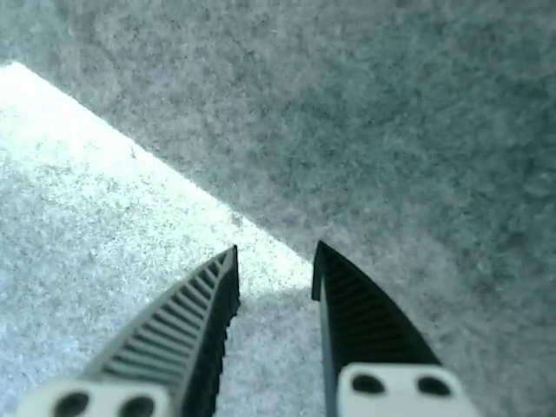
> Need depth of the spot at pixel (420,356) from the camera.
Depth: 8.4 centimetres.
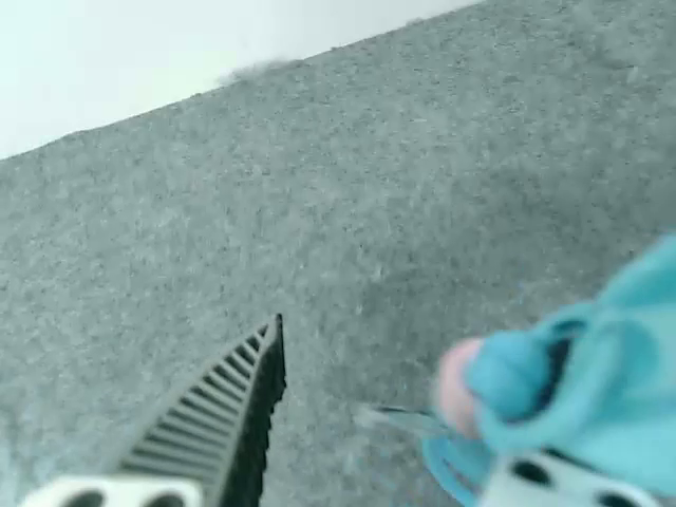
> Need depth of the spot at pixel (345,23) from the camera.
Depth: 39.3 centimetres.
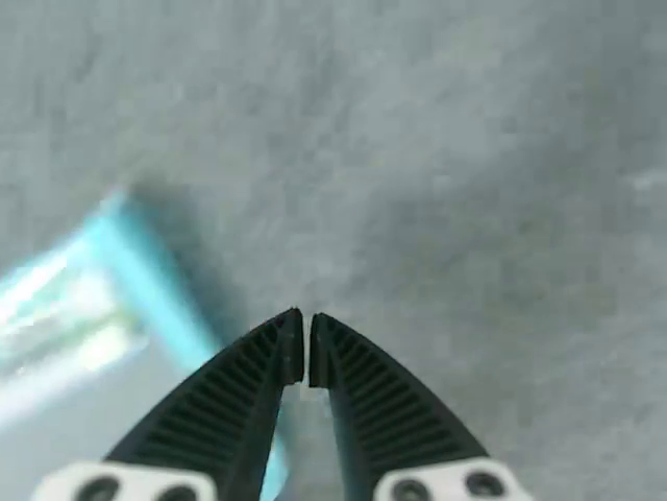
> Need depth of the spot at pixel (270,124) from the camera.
Depth: 16.3 centimetres.
